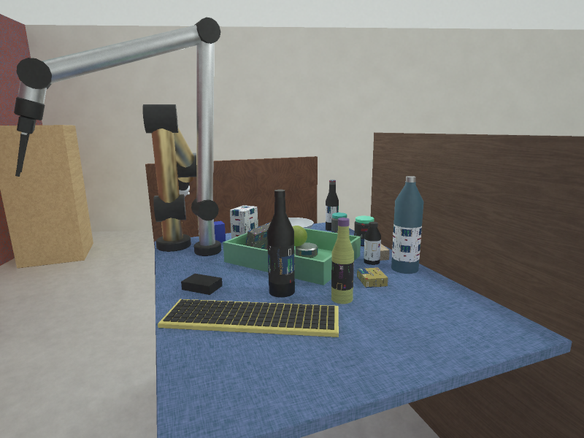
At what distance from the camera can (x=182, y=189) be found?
1661mm

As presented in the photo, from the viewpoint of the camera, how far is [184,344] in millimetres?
818

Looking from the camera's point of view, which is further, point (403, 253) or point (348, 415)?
point (403, 253)

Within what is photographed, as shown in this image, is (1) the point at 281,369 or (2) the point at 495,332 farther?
(2) the point at 495,332

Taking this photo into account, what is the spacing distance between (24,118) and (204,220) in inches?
24.05

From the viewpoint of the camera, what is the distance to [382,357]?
762 millimetres

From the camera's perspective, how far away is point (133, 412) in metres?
1.75

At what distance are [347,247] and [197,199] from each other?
650 millimetres

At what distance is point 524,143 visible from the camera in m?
1.09

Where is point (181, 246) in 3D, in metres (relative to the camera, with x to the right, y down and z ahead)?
(-0.438, 0.108, 1.444)

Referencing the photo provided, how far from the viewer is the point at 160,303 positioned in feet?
3.32

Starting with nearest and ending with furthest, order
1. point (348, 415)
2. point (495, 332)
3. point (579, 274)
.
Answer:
point (348, 415) < point (495, 332) < point (579, 274)

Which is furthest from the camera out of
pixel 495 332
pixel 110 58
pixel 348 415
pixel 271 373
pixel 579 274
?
pixel 110 58

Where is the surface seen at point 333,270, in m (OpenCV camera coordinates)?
(0.112, 0.139, 0.987)

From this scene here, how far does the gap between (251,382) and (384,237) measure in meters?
1.28

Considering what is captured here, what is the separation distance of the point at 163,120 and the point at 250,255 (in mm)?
579

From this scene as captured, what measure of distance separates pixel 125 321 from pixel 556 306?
251.5cm

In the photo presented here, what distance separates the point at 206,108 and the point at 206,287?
631mm

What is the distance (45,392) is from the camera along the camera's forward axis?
6.211 feet

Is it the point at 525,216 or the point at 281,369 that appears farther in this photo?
the point at 525,216

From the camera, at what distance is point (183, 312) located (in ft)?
3.04

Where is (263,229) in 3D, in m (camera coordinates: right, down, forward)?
(-0.106, 0.040, 1.373)

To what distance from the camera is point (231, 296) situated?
3.443ft
